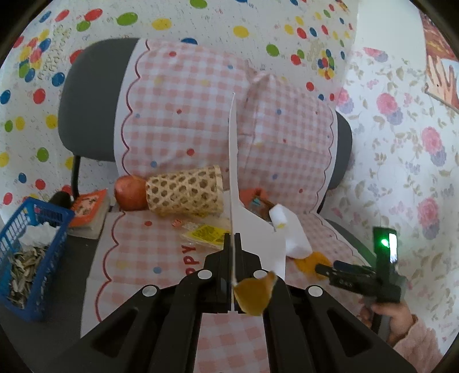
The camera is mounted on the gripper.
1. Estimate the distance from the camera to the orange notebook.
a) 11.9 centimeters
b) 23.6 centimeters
b) 23.6 centimeters
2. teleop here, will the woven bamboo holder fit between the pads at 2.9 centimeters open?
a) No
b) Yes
a) No
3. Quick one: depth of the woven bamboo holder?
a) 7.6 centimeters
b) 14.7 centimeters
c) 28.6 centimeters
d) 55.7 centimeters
c) 28.6 centimeters
